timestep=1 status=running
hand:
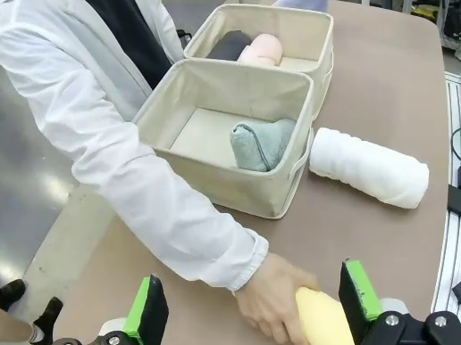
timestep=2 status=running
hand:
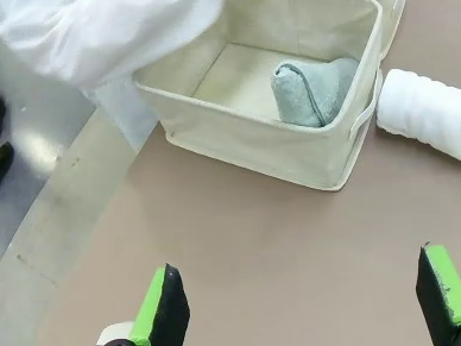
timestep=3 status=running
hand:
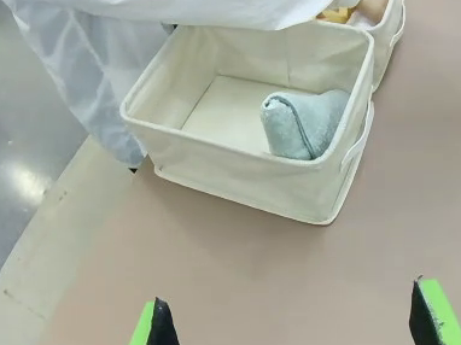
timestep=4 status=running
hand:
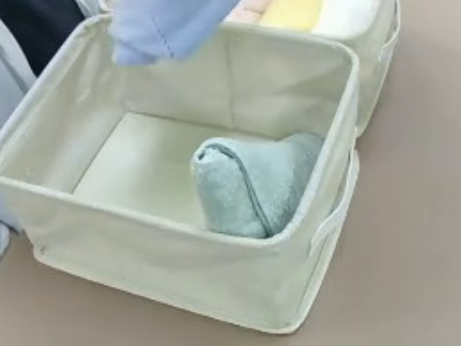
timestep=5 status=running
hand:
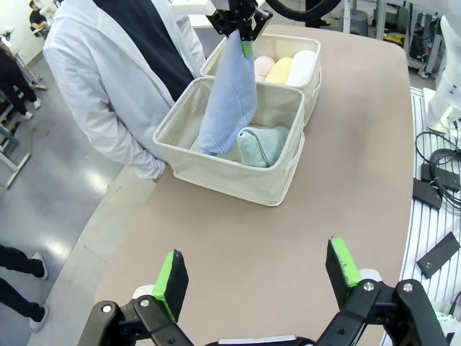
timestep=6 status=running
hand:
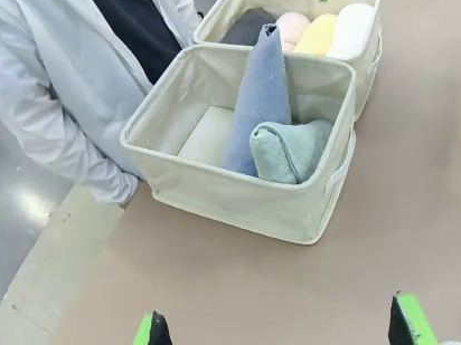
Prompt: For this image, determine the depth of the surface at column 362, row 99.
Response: About 25.3 inches.

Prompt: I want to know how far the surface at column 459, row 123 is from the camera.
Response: About 23.9 inches.

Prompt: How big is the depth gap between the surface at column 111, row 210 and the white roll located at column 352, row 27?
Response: About 44.3 inches.

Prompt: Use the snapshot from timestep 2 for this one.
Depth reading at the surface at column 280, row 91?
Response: About 17.7 inches.

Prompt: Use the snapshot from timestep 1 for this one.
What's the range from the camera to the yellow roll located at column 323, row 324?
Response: About 14.8 inches.

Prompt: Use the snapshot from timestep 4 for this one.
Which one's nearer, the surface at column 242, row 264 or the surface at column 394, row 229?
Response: The surface at column 242, row 264.

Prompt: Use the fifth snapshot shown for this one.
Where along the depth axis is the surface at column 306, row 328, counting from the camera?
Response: About 16.0 inches.

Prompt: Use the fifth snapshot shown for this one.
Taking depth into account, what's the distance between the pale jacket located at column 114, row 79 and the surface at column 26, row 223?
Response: About 81.9 inches.

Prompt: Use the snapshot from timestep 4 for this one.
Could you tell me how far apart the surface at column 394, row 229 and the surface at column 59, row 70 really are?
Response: About 13.8 inches.

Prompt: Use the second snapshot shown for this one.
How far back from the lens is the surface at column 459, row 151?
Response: About 18.9 inches.

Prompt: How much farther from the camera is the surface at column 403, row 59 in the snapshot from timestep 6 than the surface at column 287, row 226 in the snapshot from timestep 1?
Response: 7.1 inches.

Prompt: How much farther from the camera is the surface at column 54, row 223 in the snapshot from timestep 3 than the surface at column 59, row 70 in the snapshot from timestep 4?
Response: 44.6 inches.

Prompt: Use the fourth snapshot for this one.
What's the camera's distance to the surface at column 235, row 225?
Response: About 18.9 inches.

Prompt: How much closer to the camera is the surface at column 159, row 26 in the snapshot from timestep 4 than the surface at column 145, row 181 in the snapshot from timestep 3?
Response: 6.2 inches.

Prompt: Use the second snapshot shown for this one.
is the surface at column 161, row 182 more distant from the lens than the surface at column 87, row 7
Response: Yes.

